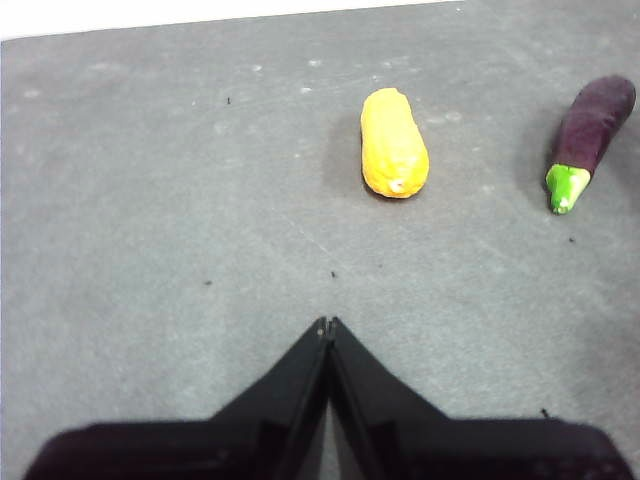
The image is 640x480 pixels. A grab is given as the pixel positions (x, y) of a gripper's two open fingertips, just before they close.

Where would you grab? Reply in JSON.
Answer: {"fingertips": [[339, 153], [437, 153]]}

